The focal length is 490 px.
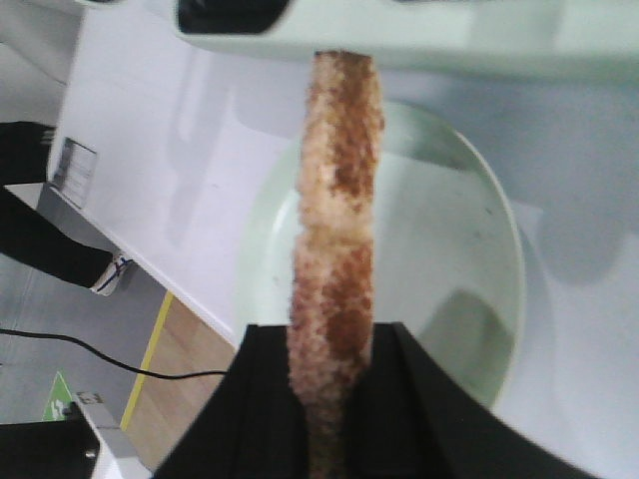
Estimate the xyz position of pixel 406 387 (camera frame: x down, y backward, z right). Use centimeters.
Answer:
(2.9, -8.9, 1.6)

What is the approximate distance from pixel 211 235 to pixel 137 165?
0.528ft

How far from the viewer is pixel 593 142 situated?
0.652 ft

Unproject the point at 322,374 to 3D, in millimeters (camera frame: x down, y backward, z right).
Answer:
(26, -86, 1)

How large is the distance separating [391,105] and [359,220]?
0.172 m

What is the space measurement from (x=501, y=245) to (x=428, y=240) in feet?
0.121

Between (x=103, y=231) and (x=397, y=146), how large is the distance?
380 mm

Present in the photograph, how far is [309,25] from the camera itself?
0.784 feet

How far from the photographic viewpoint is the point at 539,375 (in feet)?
0.653

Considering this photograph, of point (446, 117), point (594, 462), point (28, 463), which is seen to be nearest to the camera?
point (594, 462)

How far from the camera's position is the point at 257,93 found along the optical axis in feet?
1.200

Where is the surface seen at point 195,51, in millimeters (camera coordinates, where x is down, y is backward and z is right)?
(-157, -441, -108)

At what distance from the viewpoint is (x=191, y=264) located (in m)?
0.392

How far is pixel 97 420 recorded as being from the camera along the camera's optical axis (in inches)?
18.52

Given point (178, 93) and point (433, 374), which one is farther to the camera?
point (178, 93)

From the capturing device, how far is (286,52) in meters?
0.263

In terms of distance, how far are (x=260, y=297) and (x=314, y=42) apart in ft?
0.524

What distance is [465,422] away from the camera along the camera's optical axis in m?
0.076

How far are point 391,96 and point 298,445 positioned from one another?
0.226m

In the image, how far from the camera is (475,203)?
0.735ft

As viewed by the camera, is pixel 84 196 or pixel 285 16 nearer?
pixel 285 16

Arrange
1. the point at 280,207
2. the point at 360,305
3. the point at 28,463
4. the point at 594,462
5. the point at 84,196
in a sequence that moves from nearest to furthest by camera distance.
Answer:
the point at 360,305, the point at 594,462, the point at 280,207, the point at 28,463, the point at 84,196

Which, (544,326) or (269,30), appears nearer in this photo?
(544,326)
